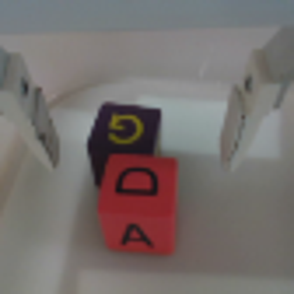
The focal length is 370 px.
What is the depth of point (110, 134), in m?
0.188
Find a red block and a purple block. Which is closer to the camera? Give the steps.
Red block: at (138, 204), depth ≈ 16.3 cm
Purple block: at (117, 127), depth ≈ 19.1 cm
Depths: 16.3 < 19.1
Answer: red block
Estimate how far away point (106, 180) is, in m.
0.170
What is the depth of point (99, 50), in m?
0.253
